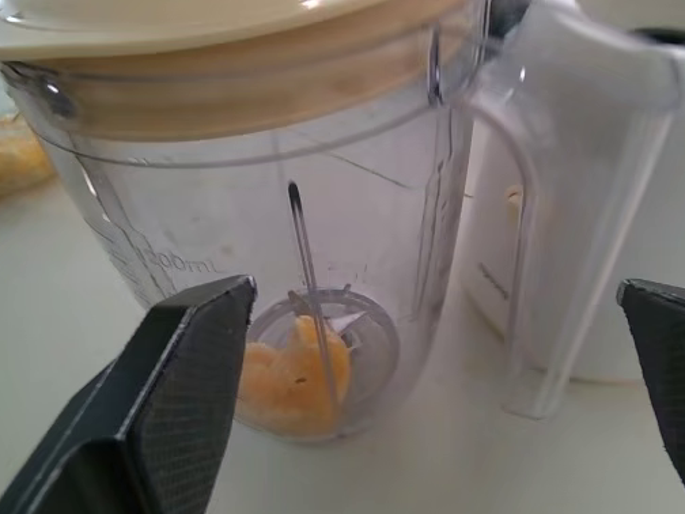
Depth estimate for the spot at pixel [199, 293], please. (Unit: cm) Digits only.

8.8

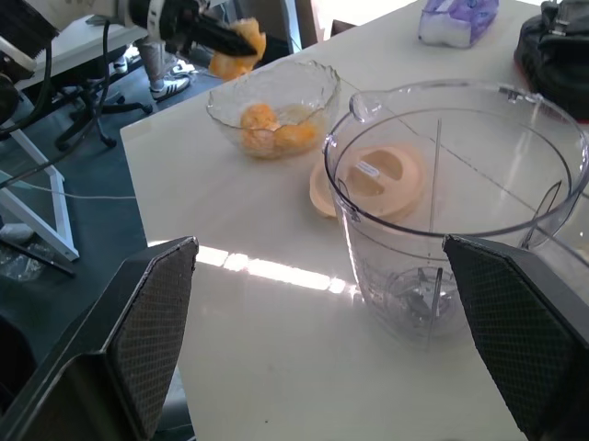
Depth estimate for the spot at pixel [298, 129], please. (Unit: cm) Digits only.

45.1

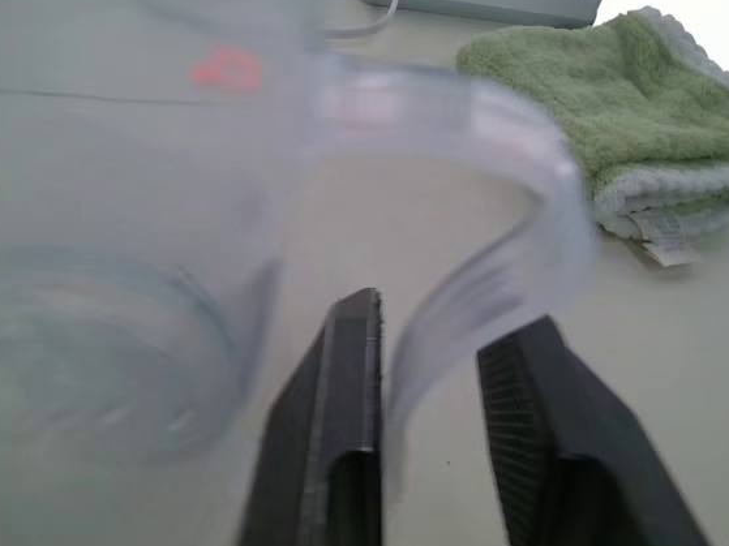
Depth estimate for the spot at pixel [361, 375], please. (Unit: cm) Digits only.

6.8

